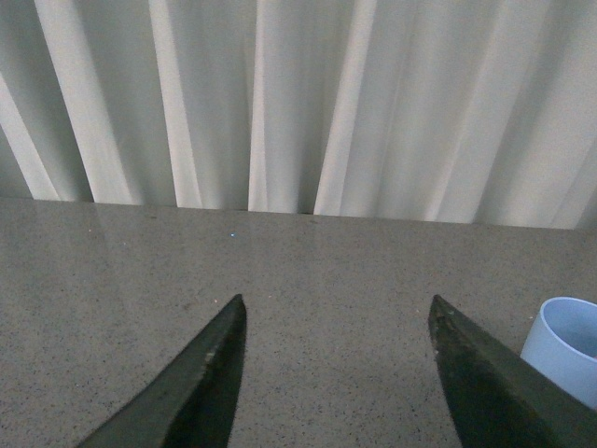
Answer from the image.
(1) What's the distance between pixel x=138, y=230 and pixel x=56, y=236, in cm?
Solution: roughly 12.8 cm
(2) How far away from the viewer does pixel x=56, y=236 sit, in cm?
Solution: roughly 60.0 cm
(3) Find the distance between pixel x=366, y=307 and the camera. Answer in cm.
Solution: roughly 47.8 cm
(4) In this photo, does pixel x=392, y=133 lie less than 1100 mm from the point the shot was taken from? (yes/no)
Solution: yes
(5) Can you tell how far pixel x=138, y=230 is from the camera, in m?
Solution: roughly 0.623 m
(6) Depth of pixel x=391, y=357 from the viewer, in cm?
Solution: roughly 41.2 cm
